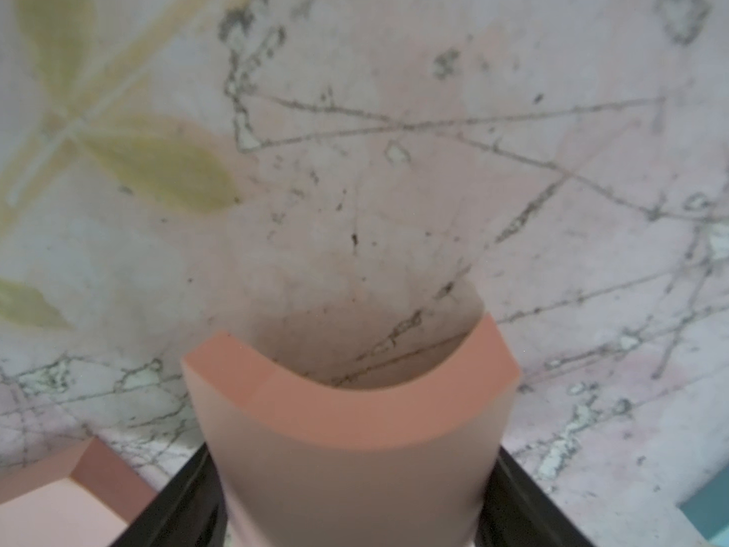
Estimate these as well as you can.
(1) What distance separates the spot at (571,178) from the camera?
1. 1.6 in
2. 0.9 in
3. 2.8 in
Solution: 3. 2.8 in
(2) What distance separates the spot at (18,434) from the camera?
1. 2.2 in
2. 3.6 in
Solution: 2. 3.6 in
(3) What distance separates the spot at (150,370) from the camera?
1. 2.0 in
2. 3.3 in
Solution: 2. 3.3 in
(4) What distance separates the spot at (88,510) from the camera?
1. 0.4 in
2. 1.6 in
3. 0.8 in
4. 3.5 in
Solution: 4. 3.5 in
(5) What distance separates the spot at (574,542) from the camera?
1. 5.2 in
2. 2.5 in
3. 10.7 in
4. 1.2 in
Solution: 2. 2.5 in
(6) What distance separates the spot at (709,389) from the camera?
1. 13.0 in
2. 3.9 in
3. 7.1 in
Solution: 2. 3.9 in
